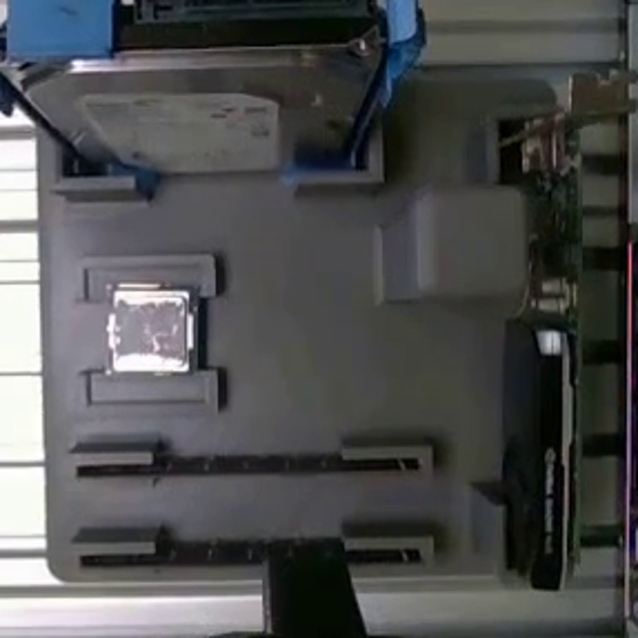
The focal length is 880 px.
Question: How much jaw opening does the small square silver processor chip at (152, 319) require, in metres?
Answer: 0.035 meters

